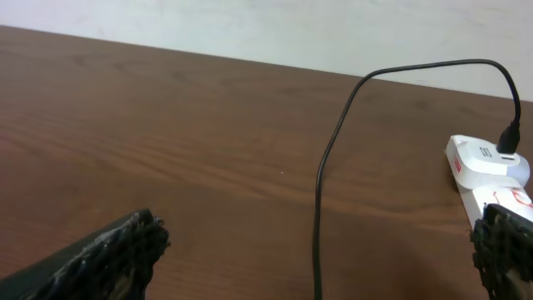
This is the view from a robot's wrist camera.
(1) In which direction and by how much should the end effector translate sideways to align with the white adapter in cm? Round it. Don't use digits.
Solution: Eighteen centimetres to the right.
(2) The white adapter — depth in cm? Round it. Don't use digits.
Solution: Thirty-two centimetres.
